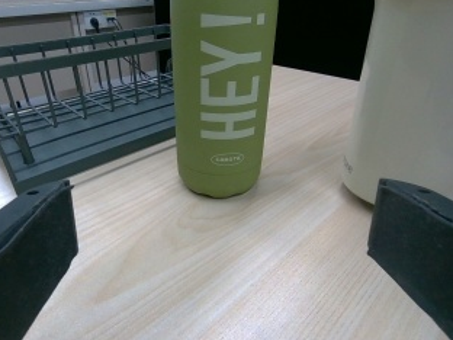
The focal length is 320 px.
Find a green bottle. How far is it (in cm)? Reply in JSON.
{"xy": [224, 22], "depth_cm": 18.2}
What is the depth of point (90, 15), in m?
1.55
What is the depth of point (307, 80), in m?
0.54
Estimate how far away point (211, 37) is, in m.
0.19
